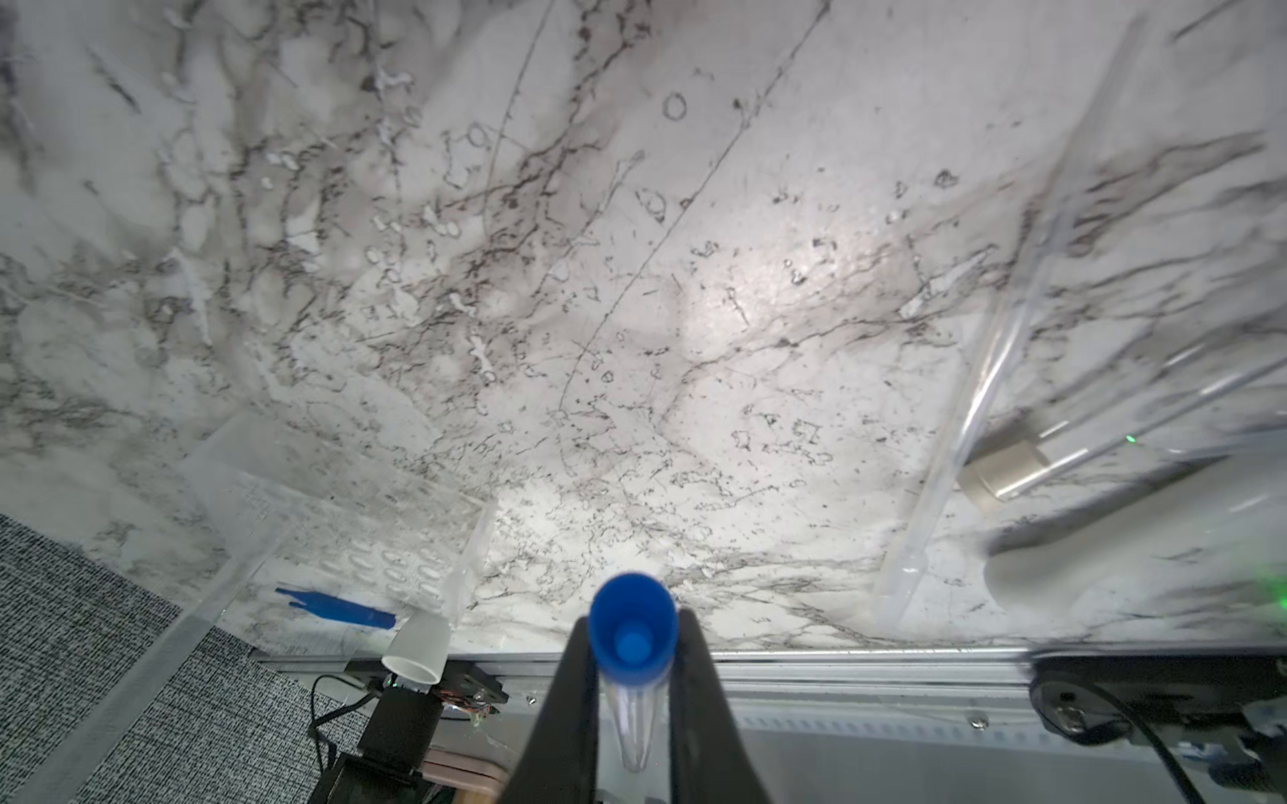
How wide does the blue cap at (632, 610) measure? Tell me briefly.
Something like 0.6 in.
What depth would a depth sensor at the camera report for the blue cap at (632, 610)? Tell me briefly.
That's 3.0 in.
